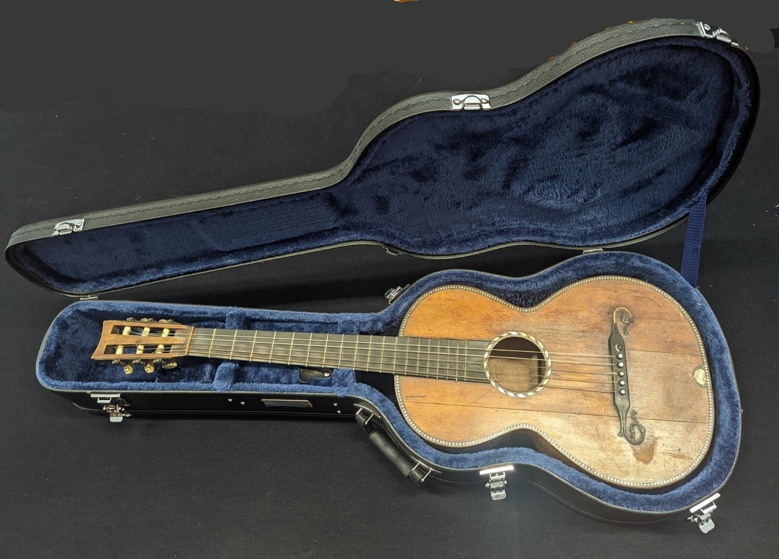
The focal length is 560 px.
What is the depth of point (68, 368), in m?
0.920
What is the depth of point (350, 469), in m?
0.937
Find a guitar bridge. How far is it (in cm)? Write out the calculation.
Pixel: (622, 376)
Edge pixels: (615, 309), (632, 443)
Apparent size = sqrt((632 - 615)**2 + (443 - 309)**2) = 135 px
Real size ~ 19.6 cm
Distance = focal length * real size / apparent size = 560 * 19.6 / 135 = 81.3 cm
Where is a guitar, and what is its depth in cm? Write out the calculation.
Pixel: (508, 370)
Edge pixels: (106, 332), (709, 393)
Apparent size = sqrt((709 - 106)**2 + (393 - 332)**2) = 606 px
Real size ~ 90.5 cm
Distance = focal length * real size / apparent size = 560 * 90.5 / 606 = 83.6 cm
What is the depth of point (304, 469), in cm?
94.0
